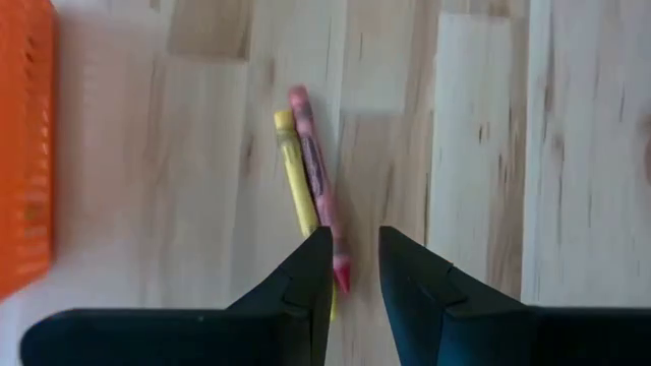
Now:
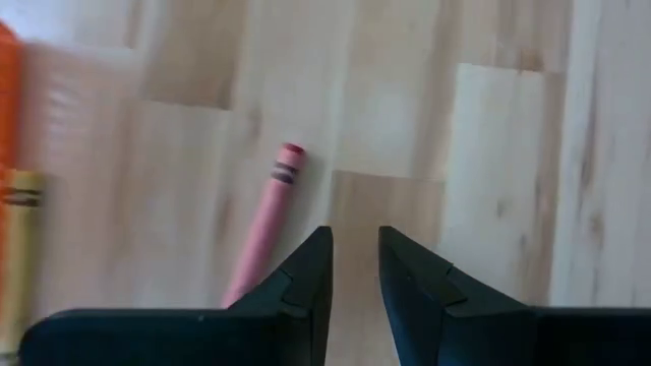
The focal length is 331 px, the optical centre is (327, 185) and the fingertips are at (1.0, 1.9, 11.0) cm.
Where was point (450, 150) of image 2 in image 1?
[436, 86]
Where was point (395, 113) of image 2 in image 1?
[389, 56]
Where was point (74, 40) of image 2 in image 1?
[105, 6]
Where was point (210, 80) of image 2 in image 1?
[228, 35]
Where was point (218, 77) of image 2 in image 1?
[238, 29]
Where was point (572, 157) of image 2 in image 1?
[536, 85]
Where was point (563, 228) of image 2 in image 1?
[532, 147]
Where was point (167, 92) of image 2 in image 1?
[191, 47]
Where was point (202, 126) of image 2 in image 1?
[224, 76]
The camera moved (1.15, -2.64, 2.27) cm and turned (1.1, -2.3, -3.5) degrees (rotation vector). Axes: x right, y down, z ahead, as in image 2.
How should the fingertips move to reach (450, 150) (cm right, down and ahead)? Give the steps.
Same point in image 1: (436, 86)
Lens distortion: small
With the camera's turn undone = (436, 86) rotated by (-1.1, 2.3, 3.5) degrees = (456, 99)
Parallax in y = 99 - 150 = -51 px
Pixels from centre = 99 - 185 = -86 px
Depth = (focal length * move down - pixels from centre * move ahead) / parallax = (331 * (-2.64) - (-86) * 2.27) / (-51) = (-873.84 - (-195.22)) / (-51) = -678.62 / (-51) = 13.3 cm
Right of the camera = (x - centre x) * depth / focal length = (450 - 327) * 13.3 / 331 = 4.9 cm
Down from the camera = (y - centre y) * depth / focal length = (150 - 185) * 13.3 / 331 = -1.4 cm
Offset = (right, down, depth) - fingertips = (4.9, -1.4, 13.3) - (1.0, 1.9, 11.0) = (3.9, -3.3, 2.3) cm
Between the fingers? no
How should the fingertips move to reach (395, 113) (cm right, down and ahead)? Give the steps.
Same point in image 1: (389, 56)
Lens distortion: small
With the camera's turn undone = (389, 56) rotated by (-1.1, 2.3, 3.5) degrees = (410, 67)
Parallax in y = 67 - 113 = -46 px
Pixels from centre = 67 - 185 = -118 px
Depth = (focal length * move down - pixels from centre * move ahead) / parallax = (331 * (-2.64) - (-118) * 2.27) / (-46) = (-873.84 - (-267.86)) / (-46) = -605.98 / (-46) = 13.2 cm
Right of the camera = (x - centre x) * depth / focal length = (395 - 327) * 13.2 / 331 = 2.7 cm
Down from the camera = (y - centre y) * depth / focal length = (113 - 185) * 13.2 / 331 = -2.9 cm
Offset = (right, down, depth) - fingertips = (2.7, -2.9, 13.2) - (1.0, 1.9, 11.0) = (1.7, -4.8, 2.2) cm
Between the fingers? no
